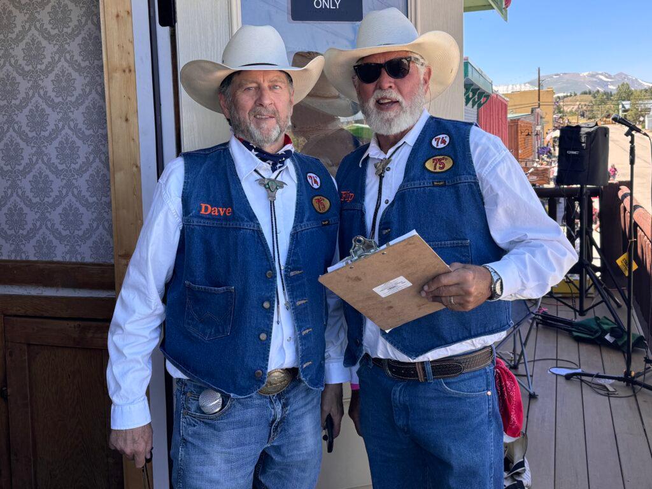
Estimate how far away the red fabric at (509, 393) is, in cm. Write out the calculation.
Edges: (500, 358), (511, 438)
Real size: about 27.0 cm
Size in pixels = sqrt((511 - 500)^2 + (438 - 358)^2) = 81 px
Focal length: about 580 px
Depth = focal length * real size / size in pixels = 580 * 27.0 / 81 = 193.3 cm
